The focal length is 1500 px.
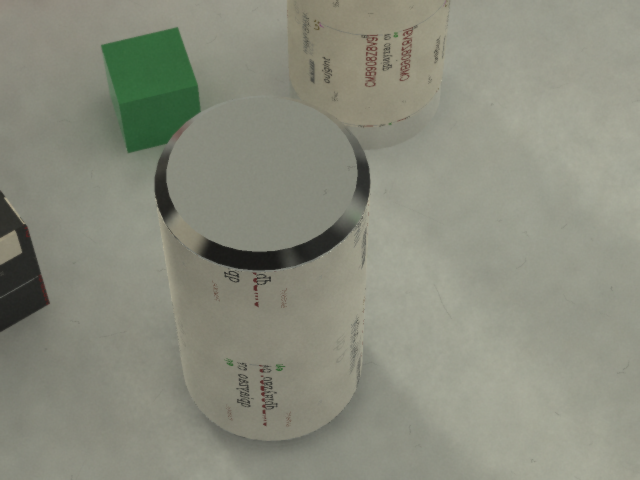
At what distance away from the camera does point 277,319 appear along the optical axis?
0.462 meters

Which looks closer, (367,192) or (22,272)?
(367,192)

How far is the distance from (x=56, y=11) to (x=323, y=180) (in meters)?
0.246

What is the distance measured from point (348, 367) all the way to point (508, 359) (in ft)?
0.235

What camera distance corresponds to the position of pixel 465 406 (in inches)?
21.49

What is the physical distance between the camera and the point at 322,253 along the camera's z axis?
44.2cm

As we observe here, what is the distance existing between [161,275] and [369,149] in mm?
101

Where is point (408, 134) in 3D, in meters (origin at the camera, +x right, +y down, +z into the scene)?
(0.036, -0.043, 0.610)

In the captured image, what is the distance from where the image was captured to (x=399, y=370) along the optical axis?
55.4 centimetres

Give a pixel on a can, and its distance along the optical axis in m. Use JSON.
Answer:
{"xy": [266, 262], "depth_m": 0.438}

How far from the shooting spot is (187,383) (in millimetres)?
539

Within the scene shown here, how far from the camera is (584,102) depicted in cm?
62.4

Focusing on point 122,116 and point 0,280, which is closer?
point 0,280

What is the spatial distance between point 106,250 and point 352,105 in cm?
11.2

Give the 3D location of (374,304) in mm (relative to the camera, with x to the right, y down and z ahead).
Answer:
(21, 25, 570)

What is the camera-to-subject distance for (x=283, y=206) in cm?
44.6

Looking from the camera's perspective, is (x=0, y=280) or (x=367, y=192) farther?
(x=0, y=280)

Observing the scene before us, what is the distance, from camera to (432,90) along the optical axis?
0.601m
